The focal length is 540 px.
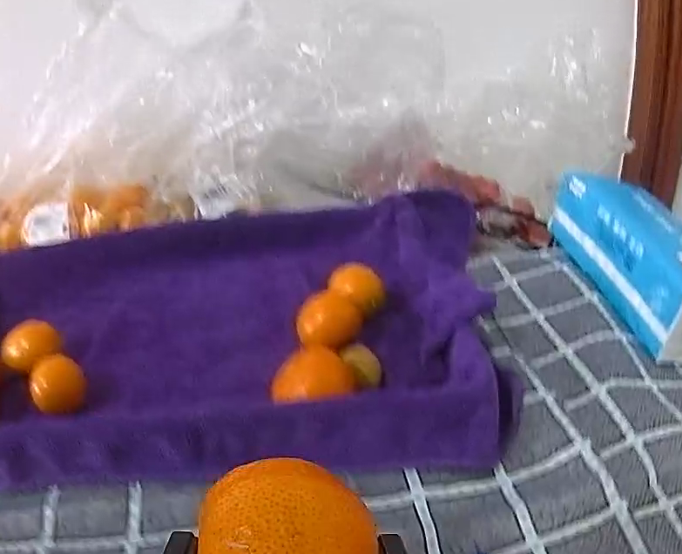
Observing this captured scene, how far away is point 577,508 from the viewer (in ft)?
0.653

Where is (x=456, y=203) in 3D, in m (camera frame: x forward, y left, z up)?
(0.396, -0.086, 0.057)

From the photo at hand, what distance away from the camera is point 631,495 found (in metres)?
0.207

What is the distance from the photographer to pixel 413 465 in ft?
0.743

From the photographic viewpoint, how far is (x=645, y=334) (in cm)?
29.8

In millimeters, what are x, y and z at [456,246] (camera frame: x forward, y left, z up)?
(393, -85, 25)

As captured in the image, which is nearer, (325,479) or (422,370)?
(325,479)

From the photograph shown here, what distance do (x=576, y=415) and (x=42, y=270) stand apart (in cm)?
37.0

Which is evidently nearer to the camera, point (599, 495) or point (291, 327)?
point (599, 495)

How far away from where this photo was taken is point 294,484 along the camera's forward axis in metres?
0.101

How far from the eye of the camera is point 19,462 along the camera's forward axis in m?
0.205

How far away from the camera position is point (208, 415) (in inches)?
8.30

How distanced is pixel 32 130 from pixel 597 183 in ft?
1.542

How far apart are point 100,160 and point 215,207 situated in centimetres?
12.5

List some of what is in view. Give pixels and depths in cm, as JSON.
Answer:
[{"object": "blue tissue pack", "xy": [651, 273], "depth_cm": 29.4}]

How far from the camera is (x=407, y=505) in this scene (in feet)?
0.694

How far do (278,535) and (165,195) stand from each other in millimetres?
367

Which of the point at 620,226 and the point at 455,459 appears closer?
the point at 455,459
